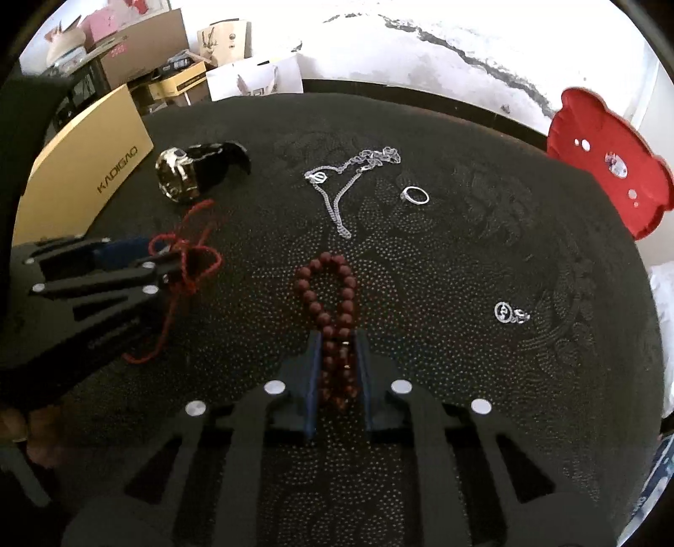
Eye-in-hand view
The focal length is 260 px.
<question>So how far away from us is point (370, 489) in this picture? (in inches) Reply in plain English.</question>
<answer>Estimated at 3.6 inches.</answer>
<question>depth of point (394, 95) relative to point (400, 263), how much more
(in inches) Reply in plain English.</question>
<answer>Estimated 39.3 inches.</answer>
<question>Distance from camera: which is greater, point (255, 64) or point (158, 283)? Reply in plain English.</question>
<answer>The more distant is point (255, 64).</answer>
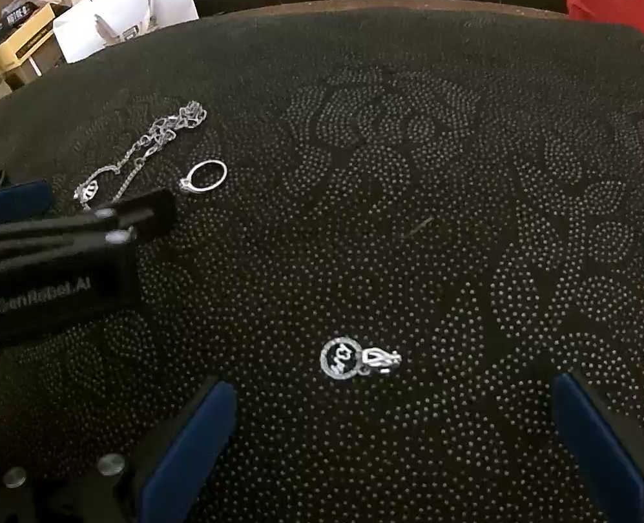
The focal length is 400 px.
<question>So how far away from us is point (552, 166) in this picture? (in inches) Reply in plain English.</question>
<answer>Estimated at 5.7 inches.</answer>
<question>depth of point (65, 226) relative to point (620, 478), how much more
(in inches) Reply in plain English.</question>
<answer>Estimated 1.6 inches.</answer>
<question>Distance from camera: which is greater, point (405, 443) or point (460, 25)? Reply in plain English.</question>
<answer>The more distant is point (460, 25).</answer>
